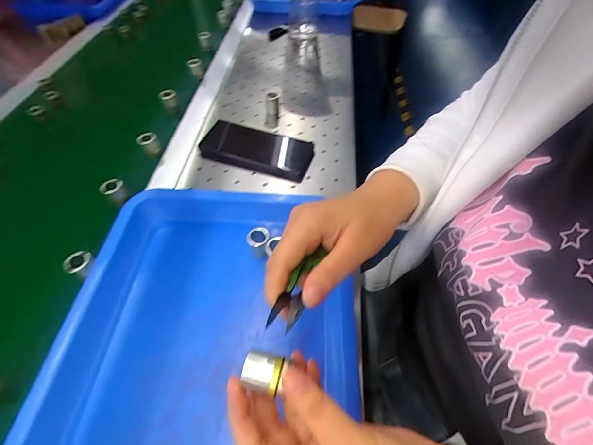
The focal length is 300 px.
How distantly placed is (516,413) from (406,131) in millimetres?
1662

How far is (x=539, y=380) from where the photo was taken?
0.156m

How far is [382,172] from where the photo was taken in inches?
10.78

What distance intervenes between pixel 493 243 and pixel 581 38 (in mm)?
122

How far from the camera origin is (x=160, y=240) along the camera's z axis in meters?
0.349

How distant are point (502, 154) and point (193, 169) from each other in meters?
0.379

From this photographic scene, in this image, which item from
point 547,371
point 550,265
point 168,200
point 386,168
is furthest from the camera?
point 168,200

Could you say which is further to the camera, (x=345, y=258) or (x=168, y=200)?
(x=168, y=200)

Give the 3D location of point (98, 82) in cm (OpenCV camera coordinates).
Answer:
(-55.6, -39.4, 85.1)

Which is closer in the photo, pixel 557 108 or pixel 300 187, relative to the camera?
pixel 557 108

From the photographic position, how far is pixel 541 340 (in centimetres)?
16.1

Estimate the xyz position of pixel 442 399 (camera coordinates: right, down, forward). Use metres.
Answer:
(0.155, 0.189, 0.323)

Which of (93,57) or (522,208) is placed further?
(93,57)

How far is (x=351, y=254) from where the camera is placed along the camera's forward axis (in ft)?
0.661

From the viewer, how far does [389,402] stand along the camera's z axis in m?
0.393

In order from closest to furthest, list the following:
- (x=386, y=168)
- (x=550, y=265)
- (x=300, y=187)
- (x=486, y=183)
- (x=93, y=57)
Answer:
(x=550, y=265)
(x=486, y=183)
(x=386, y=168)
(x=300, y=187)
(x=93, y=57)

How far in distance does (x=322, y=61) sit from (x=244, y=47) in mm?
170

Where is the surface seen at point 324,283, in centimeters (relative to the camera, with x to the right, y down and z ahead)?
(1.8, 4.0, 19.5)

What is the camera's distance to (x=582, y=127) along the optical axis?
0.545 feet

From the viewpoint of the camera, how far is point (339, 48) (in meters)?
0.675

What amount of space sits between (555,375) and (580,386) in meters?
0.010

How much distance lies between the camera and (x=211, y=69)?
23.83 inches

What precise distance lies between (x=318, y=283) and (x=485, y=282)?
0.110 meters
